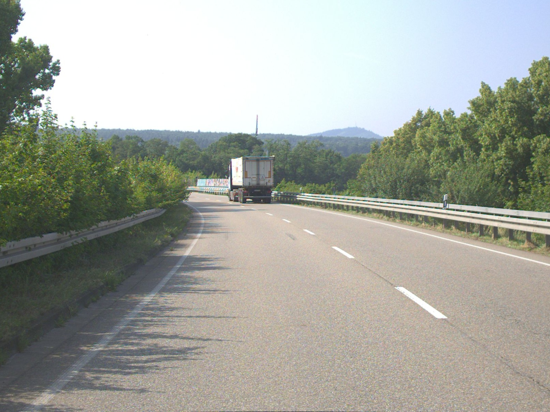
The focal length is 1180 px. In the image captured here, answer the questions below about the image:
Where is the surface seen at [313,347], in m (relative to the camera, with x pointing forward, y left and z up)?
(11.12, -0.36, -1.33)

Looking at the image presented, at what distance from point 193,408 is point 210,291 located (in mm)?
9069

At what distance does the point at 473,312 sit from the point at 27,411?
7407 mm

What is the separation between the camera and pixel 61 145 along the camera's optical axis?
59.9 ft

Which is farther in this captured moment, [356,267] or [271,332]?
[356,267]

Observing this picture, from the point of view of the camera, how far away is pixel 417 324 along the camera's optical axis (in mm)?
12833

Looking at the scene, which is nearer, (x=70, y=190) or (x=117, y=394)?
(x=117, y=394)

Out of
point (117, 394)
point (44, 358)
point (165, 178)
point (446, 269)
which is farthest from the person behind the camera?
point (165, 178)

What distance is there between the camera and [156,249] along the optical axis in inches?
990

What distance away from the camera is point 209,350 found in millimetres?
10966

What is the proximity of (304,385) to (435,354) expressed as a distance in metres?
1.99

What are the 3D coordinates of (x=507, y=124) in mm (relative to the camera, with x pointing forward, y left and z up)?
(62895, -12424, 4316)

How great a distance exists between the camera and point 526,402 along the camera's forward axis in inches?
326

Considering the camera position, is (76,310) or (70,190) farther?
(70,190)

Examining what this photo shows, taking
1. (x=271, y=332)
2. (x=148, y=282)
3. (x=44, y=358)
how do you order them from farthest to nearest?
(x=148, y=282), (x=271, y=332), (x=44, y=358)

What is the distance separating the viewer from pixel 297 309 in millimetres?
14636

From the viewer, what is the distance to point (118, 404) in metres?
8.26

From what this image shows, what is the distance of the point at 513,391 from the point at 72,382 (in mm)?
3399

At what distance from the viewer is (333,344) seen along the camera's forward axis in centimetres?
1141

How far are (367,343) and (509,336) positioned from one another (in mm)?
1540

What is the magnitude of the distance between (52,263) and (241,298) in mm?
2783

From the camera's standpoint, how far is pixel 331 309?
14543 millimetres

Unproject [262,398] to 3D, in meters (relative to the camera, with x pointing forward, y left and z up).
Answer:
(8.62, 0.09, -1.40)
